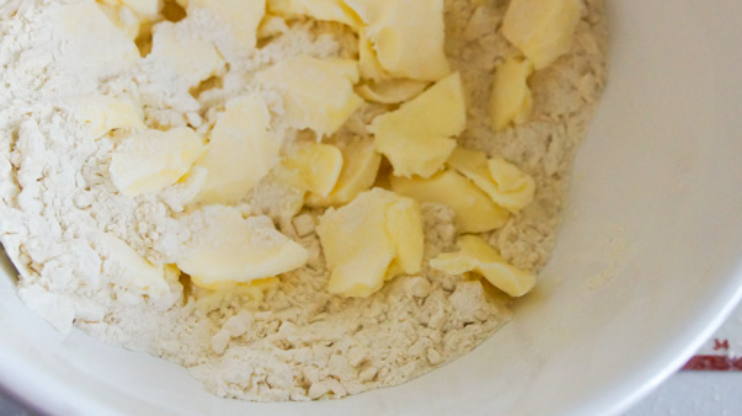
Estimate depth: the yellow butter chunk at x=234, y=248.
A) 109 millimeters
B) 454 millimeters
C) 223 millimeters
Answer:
B)
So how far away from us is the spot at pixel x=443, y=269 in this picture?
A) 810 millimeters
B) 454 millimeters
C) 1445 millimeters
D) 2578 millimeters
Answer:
B)
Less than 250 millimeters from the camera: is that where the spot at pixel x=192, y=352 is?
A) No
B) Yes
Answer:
A)
